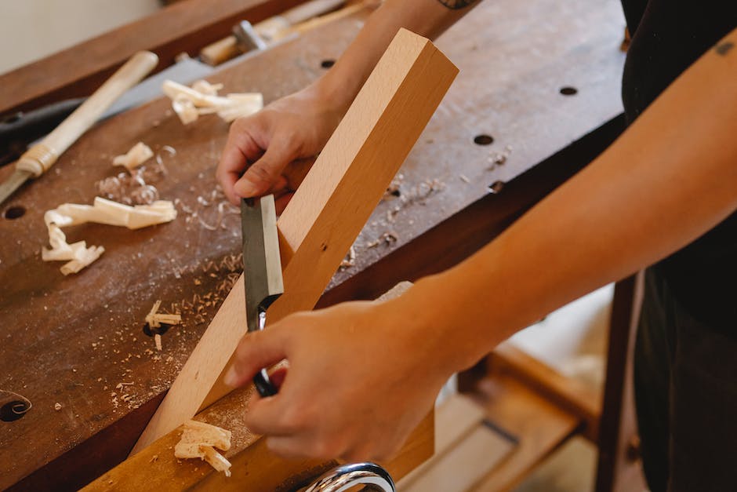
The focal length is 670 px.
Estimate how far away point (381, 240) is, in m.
0.812
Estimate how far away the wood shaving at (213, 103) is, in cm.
110.3
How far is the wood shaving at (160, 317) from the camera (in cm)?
74.9
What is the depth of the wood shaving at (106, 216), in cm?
89.0
